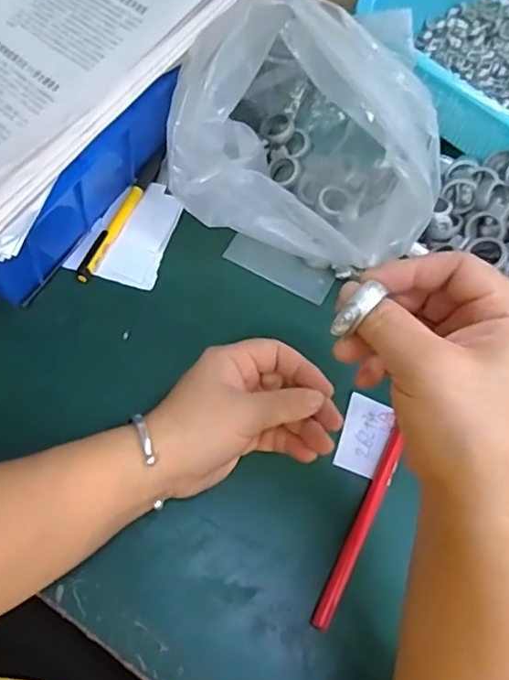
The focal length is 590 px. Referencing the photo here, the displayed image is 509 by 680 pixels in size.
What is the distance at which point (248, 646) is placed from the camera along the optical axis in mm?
339

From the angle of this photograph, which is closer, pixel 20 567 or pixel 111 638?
pixel 20 567

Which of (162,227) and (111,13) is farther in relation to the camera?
(162,227)

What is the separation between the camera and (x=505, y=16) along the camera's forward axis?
0.572 metres

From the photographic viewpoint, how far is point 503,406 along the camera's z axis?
23.9 centimetres

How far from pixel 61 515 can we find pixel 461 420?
19.9cm

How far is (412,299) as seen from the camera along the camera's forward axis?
29.2 cm

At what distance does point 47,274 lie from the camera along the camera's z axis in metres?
0.409

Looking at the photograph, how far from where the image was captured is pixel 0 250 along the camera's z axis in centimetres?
31.3

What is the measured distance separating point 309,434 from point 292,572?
0.272ft

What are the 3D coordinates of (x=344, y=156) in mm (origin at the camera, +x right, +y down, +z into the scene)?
(63, -138, 457)

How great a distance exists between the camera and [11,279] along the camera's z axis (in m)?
0.388

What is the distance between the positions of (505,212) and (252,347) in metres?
0.200

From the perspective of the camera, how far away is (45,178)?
0.326 metres

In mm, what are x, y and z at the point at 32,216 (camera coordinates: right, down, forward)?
(-129, -71, 323)

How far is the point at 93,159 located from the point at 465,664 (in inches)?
13.10

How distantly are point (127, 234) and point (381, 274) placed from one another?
220 mm

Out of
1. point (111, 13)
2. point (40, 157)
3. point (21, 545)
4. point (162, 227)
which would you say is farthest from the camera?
point (162, 227)

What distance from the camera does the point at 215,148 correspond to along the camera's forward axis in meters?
0.362

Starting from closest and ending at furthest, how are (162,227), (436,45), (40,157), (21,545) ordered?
(21,545) → (40,157) → (162,227) → (436,45)

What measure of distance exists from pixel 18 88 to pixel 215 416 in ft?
0.768

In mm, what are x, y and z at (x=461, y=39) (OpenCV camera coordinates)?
(175, -263, 549)

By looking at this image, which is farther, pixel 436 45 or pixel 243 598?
pixel 436 45
